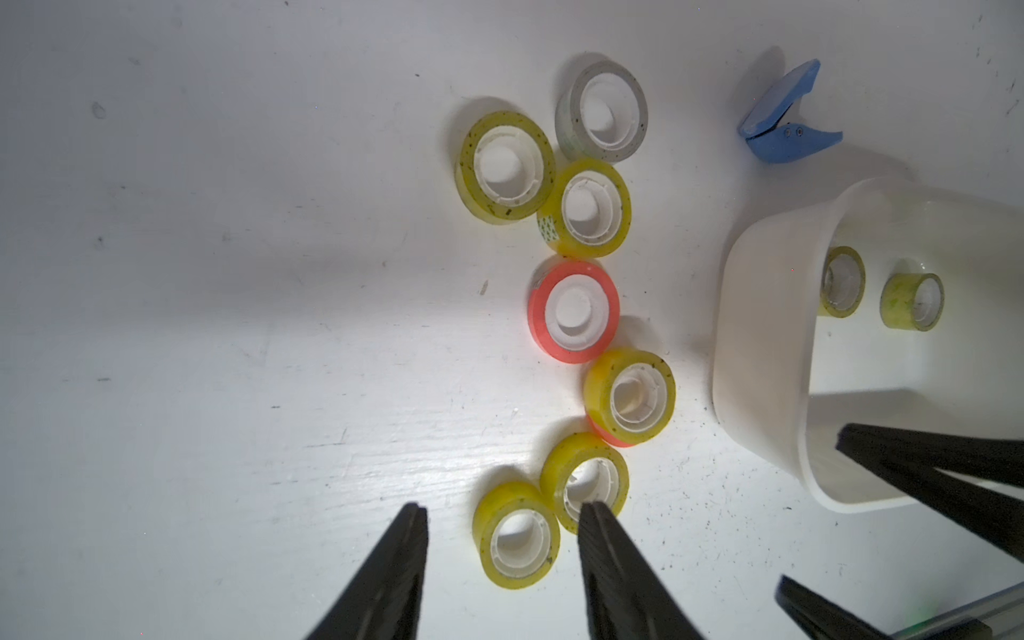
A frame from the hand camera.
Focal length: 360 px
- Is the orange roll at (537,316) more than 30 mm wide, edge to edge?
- Yes
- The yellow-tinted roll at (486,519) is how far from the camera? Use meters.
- About 0.188 m from the camera.
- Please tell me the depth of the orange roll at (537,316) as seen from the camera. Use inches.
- Close to 7.6 in.
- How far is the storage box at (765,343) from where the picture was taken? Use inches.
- About 7.7 in from the camera.
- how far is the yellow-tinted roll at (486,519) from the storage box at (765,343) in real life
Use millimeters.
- Around 175 mm.
